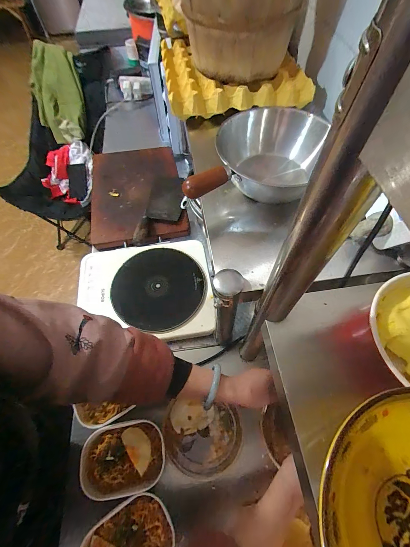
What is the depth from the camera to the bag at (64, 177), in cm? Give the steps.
Opposite edges: (74, 141), (74, 203)
True size parallel to the image plane ≈ 35.5 cm
Apparent size = 203 - 141 = 62 px
Focal length ≈ 250 px
Distance from the camera = focal length × true size / apparent size = 250 × 35.5 / 62 = 143.1 cm
